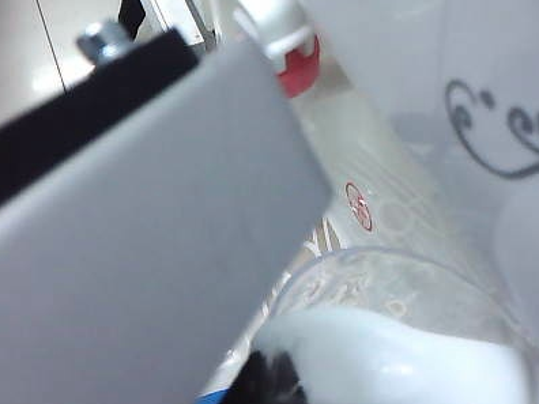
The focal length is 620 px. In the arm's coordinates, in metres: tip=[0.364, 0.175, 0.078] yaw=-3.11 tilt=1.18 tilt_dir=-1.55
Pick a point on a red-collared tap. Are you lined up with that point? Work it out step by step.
Red-collared tap: at (294, 65)
Going straight down, the gripper lands at: (264, 358)
Offset right in the image ~ 0.001 m
Offset up in the image ~ 0.084 m
Image right, in the arm's axes = (cos(yaw), sin(yaw)) = (cos(-3.11), sin(-3.11)) = (-1.000, -0.032)
Image up, in the arm's axes = (-sin(yaw), cos(yaw)) = (0.032, -1.000)
Move = offset right * image right + offset up * image up = 0.001 * (-1.000, -0.032) + 0.084 * (0.032, -1.000) = (0.002, -0.084) m
Target = tip + move = (0.364, 0.175) + (0.002, -0.084) = (0.366, 0.091) m
Length of the move = sqrt(0.002**2 + (-0.084)**2) = 0.084 m
Lined up (within 0.02 m)? 0.084 >= 0.02, so no
